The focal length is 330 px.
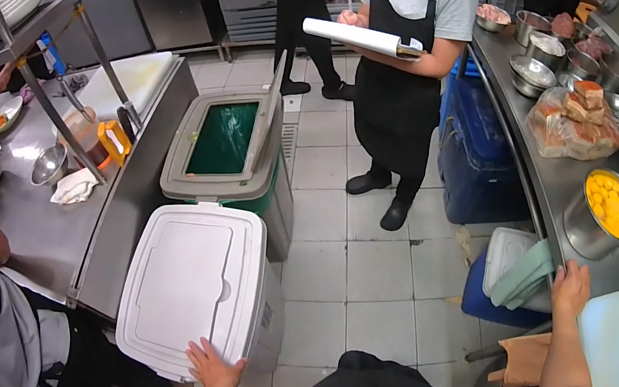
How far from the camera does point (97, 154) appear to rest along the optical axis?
2.883 feet

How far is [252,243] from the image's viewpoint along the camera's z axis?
0.90m

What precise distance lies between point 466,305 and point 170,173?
1.42 metres

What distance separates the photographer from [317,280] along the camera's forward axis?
5.241ft

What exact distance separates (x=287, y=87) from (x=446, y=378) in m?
2.06

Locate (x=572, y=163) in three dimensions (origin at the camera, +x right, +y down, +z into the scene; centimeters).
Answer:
(77.3, -6.8, 75.3)

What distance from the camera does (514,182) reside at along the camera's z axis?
1.28 metres

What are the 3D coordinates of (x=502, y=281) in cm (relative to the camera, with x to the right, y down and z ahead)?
(61.5, 30.0, 92.0)

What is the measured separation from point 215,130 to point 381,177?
2.918ft

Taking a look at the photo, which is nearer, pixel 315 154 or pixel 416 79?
pixel 416 79

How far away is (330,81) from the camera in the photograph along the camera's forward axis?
7.199 ft

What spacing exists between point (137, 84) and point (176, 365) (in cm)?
92.2

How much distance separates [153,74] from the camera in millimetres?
1091

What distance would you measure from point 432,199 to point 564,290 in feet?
4.19

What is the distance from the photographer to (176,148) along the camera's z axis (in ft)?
3.80

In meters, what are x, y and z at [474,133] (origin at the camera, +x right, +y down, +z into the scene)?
(0.672, -0.234, 1.223)

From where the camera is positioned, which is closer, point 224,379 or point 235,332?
point 224,379

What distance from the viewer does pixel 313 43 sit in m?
1.93

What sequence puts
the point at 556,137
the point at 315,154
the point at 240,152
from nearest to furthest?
the point at 556,137, the point at 240,152, the point at 315,154

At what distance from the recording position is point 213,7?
91.47 inches

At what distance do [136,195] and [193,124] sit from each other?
393 mm

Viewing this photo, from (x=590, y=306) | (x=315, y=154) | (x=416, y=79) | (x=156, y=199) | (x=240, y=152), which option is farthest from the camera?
(x=315, y=154)

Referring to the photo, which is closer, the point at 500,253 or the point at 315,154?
the point at 500,253
